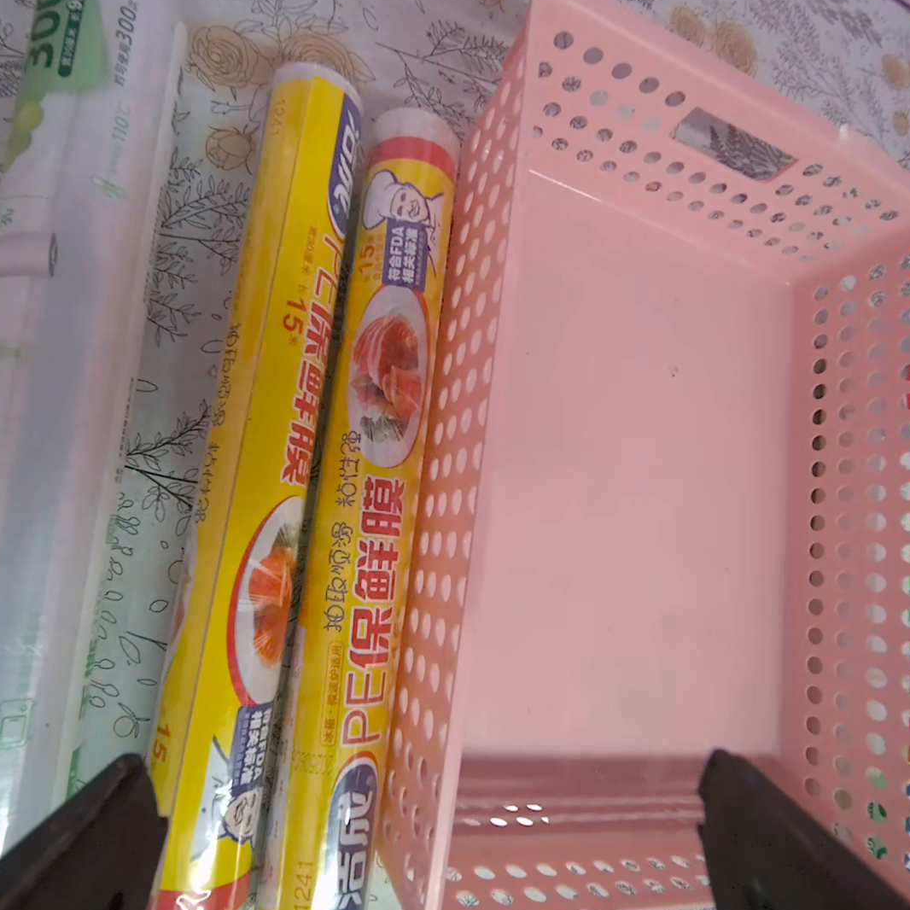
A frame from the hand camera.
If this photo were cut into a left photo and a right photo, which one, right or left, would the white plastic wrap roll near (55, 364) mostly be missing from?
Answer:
Right
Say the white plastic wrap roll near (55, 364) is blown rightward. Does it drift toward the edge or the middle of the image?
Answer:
The middle
